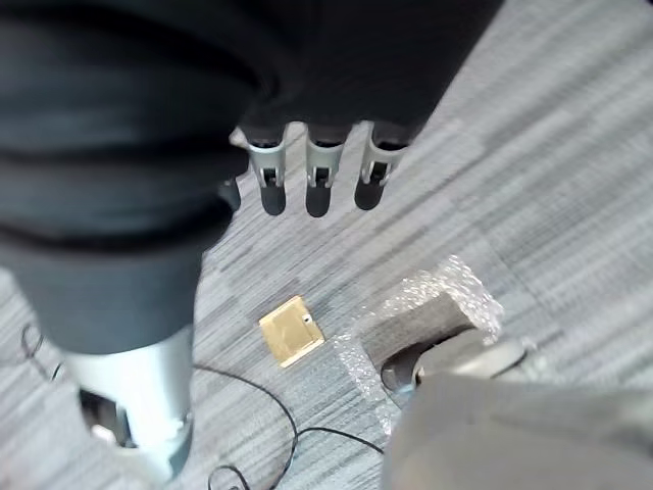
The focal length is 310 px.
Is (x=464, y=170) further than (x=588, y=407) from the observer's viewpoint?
Yes

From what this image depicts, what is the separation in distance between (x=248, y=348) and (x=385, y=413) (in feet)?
0.998

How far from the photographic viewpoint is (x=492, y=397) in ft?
0.743

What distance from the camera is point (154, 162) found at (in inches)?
1.79

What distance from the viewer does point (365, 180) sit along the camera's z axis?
0.183 meters

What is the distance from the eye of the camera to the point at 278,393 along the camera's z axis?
2.088 ft

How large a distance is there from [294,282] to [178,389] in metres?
0.520

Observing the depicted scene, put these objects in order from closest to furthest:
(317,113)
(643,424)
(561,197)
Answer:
1. (317,113)
2. (643,424)
3. (561,197)

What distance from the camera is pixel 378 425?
589 millimetres

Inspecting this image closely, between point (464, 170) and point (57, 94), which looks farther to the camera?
point (464, 170)

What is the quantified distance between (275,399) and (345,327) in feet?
0.687

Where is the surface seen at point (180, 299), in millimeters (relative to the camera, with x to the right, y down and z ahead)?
(-46, 15, 102)

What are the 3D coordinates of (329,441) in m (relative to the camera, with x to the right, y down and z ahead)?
(0.022, 0.367, 0.608)

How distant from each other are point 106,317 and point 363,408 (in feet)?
1.954

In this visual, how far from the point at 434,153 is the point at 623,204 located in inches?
13.44

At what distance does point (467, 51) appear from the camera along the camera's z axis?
62 millimetres

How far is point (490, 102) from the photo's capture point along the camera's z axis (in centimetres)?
60.2

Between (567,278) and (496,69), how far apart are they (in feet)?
1.383

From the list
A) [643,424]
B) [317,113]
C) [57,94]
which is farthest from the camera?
[643,424]

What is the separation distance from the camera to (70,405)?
73.5cm

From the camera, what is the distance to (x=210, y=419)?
2.185 feet

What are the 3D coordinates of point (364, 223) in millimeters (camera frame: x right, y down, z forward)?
(96, -67, 633)
